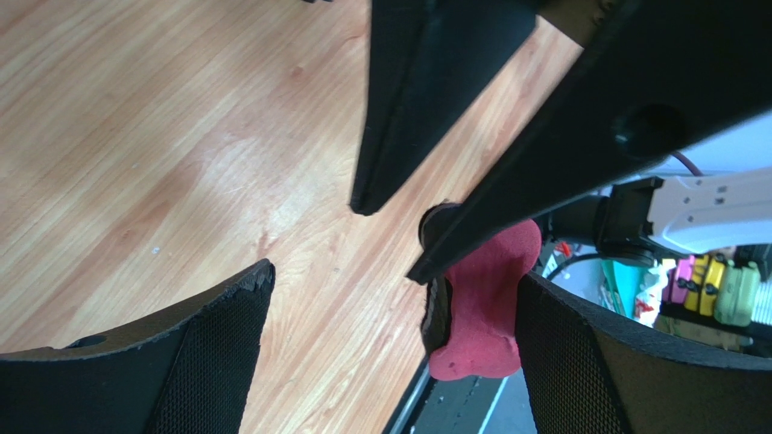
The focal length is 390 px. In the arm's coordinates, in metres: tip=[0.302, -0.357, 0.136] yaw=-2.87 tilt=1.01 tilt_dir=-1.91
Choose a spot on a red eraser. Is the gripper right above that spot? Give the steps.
Red eraser: at (485, 299)
Spot straight below the gripper: (389, 270)
Gap right in the picture ≈ 0.013 m
Gap up in the picture ≈ -0.006 m
Picture right, in the arm's axes = (cos(yaw), sin(yaw)) = (cos(-2.87), sin(-2.87)) = (-0.963, -0.268)
Picture up, in the arm's axes = (-sin(yaw), cos(yaw)) = (0.268, -0.963)
Move = gap right × picture right + gap up × picture up = 0.013 × (-0.963, -0.268) + (-0.006) × (0.268, -0.963) = (-0.014, 0.002) m
New position = tip + move = (0.302, -0.357) + (-0.014, 0.002) = (0.288, -0.355) m
Length of the move = √((-0.014)² + 0.002²) = 0.014 m
Lined up (within 0.02 m)? 0.014 < 0.02, so yes
